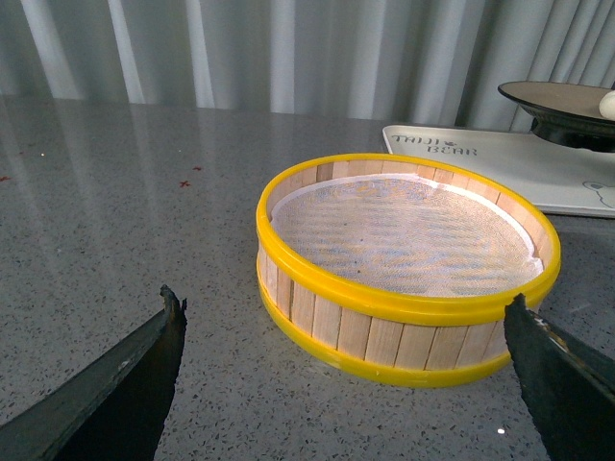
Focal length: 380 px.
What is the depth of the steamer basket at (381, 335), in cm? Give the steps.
True size ≈ 17.6 cm
Opposite edges: (257, 234), (538, 304)
Size in pixels = √((538 − 257)² + (304 − 234)²) = 290 px
Distance = focal length × true size / size in pixels = 380 × 17.6 / 290 = 23.1 cm
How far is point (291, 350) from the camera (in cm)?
25.3
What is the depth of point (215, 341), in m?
0.256
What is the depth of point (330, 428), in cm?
20.8
